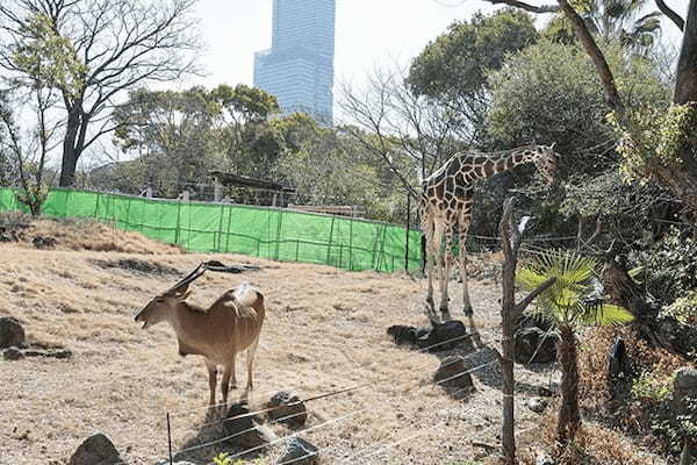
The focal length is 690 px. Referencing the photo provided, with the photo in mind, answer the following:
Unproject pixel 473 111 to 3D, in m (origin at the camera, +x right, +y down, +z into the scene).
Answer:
(5.00, -4.86, 27.56)

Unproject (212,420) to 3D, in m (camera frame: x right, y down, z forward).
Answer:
(-1.33, 1.83, 6.72)

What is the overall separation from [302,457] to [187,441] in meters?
1.24

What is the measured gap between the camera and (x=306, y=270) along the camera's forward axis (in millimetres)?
16625

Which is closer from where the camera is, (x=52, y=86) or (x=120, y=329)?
(x=120, y=329)

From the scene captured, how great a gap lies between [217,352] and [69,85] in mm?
17915

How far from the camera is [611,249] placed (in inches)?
332

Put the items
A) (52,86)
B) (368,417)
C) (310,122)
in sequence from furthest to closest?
(310,122) → (52,86) → (368,417)

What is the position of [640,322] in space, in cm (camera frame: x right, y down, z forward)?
(348, 107, 820)

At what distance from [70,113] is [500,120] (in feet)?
61.0

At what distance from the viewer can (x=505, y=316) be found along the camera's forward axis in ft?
18.0

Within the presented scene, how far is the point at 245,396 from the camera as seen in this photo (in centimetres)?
741

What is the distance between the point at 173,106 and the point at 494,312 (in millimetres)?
30236

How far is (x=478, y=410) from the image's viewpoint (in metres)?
7.42

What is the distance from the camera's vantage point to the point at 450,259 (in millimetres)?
12516

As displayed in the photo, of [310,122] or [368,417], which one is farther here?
[310,122]

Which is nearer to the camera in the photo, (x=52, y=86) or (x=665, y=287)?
(x=665, y=287)

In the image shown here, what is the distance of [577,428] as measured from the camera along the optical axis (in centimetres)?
594

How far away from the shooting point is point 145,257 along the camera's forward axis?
15023mm

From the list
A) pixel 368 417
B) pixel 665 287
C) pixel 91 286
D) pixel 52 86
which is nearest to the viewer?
pixel 368 417

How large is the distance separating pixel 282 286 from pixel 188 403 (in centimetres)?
702

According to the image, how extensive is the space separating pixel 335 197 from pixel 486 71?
430 inches

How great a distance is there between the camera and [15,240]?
57.2 ft
